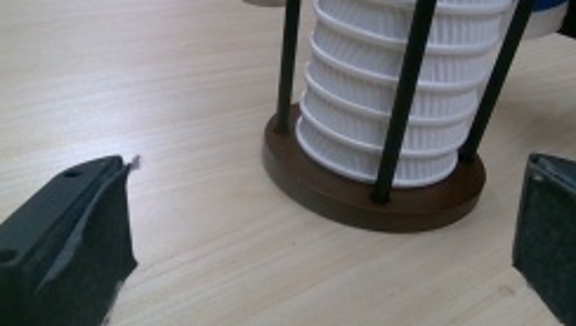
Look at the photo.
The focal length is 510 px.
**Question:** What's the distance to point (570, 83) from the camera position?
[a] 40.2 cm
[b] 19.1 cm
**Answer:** a

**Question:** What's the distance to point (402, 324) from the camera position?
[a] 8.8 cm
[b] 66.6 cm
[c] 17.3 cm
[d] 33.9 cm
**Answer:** c

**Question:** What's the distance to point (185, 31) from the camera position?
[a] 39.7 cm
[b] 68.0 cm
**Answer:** a

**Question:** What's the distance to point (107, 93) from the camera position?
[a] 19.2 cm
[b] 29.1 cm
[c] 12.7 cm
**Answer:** b

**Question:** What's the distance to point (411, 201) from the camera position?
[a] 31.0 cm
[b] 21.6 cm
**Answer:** b

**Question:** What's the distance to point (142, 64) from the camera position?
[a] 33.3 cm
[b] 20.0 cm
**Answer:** a

